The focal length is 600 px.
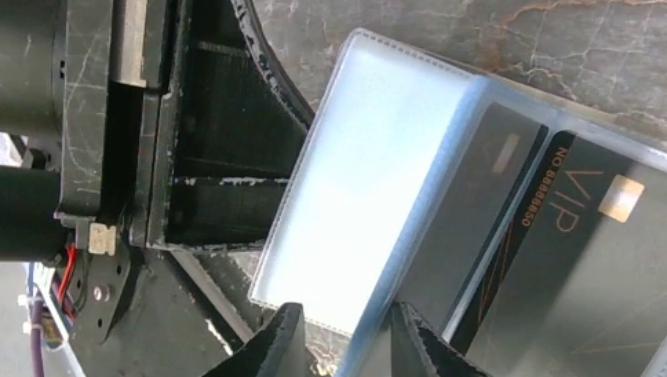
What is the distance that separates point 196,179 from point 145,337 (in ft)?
0.632

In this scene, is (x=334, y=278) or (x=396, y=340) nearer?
(x=396, y=340)

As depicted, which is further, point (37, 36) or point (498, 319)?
point (498, 319)

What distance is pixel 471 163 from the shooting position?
0.479 ft

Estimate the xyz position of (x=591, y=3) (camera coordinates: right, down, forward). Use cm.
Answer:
(7.7, -5.4, 17.8)

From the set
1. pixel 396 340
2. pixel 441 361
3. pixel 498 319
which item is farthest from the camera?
pixel 498 319

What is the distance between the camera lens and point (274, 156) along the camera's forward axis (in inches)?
7.44

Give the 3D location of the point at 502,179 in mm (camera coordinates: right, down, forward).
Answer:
(46, -2, 161)

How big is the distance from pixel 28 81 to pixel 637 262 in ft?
0.547

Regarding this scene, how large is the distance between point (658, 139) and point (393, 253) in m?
0.081

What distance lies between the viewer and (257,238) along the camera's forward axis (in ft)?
0.646

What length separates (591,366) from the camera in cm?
16.1

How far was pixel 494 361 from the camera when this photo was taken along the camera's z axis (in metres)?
0.180

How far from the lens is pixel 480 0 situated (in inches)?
8.14

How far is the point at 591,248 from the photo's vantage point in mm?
166

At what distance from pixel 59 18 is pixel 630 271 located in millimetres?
163

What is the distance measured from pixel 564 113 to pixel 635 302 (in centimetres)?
5.8

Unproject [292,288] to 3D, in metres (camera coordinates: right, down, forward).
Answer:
(-0.011, 0.028, 0.163)

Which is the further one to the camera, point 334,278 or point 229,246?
point 229,246

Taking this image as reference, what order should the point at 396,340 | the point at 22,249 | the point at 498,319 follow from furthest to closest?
1. the point at 22,249
2. the point at 498,319
3. the point at 396,340

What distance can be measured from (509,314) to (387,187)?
0.207 ft

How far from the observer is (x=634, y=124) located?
0.165 meters

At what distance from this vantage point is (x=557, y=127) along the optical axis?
17.2cm
